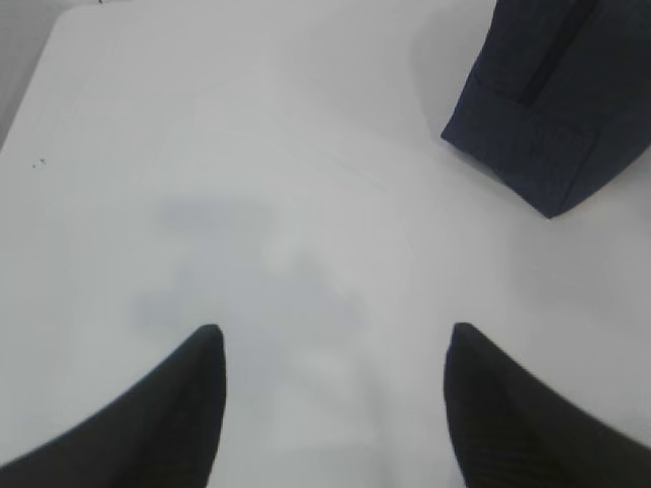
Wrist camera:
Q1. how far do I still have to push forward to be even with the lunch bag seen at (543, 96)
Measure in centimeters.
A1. 26.2

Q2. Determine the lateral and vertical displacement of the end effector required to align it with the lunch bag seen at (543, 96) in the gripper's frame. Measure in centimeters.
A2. right 14.9, then up 3.2

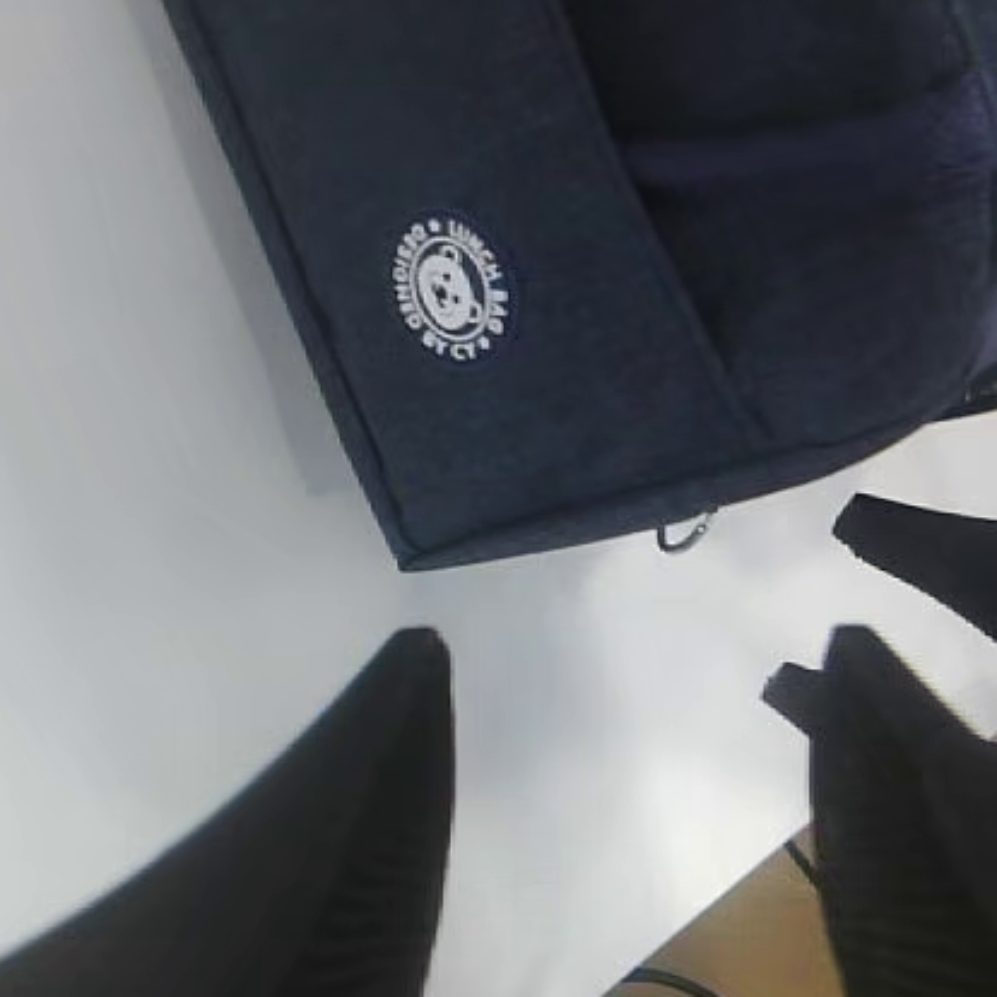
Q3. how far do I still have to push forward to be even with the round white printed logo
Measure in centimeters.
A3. 15.9

